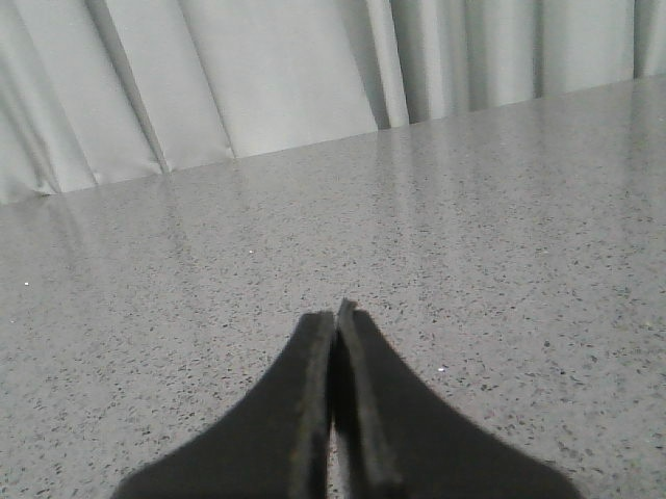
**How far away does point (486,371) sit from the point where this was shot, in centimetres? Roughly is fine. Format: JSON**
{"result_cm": 23}

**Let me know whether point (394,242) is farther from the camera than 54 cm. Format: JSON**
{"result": false}

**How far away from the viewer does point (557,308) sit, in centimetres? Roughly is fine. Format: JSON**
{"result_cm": 26}

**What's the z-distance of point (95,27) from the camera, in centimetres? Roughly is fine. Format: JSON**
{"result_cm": 60}

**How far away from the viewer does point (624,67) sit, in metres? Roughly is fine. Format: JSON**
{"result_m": 0.69}

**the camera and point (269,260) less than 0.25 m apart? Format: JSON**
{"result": false}

